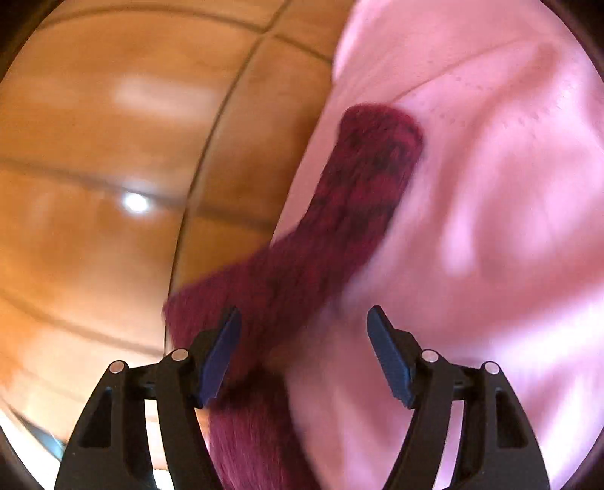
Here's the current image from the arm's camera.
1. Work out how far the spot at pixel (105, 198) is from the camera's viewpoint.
About 34.8 cm.
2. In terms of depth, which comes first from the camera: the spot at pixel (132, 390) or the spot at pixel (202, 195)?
The spot at pixel (132, 390).
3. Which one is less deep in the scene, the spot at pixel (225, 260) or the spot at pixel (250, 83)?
The spot at pixel (250, 83).
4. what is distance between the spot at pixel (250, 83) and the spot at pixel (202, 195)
About 26.4 cm.
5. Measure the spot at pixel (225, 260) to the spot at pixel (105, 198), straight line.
About 31.6 cm.
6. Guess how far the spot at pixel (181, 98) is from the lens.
About 35.9 cm.
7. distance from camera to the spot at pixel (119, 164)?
About 34.5 cm.
